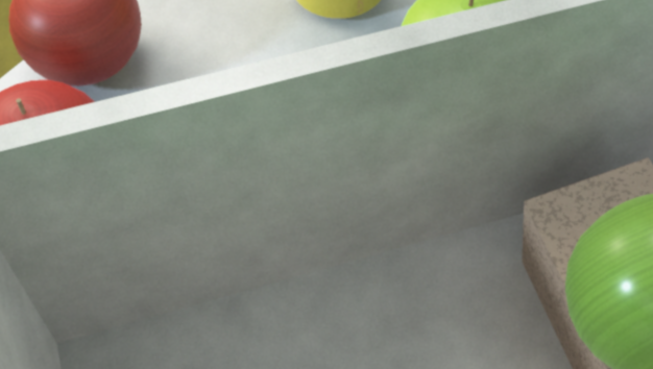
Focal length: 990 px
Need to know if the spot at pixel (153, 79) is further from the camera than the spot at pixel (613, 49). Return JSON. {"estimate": true}
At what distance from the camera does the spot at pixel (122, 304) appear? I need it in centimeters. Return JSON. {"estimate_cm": 49.3}
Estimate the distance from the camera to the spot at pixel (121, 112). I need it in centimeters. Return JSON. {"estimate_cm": 37.7}
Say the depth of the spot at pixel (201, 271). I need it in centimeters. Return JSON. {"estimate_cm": 49.0}
